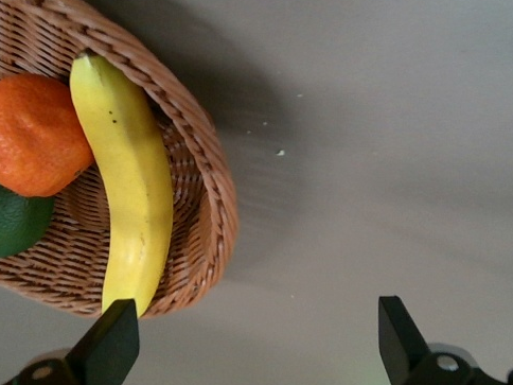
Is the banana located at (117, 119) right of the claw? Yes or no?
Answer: no
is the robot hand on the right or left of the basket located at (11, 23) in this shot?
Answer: right
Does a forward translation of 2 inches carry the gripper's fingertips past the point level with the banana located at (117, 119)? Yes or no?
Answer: no
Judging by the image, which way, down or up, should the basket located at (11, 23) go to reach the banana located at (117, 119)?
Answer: down
